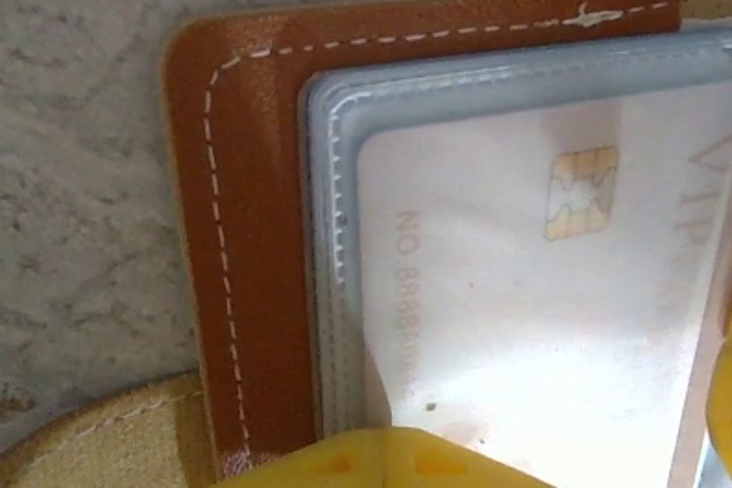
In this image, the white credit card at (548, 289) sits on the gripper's right.
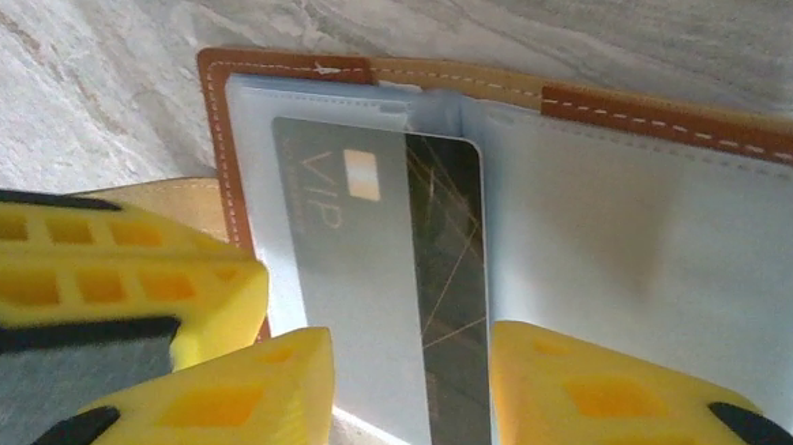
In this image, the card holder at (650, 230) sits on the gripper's right.
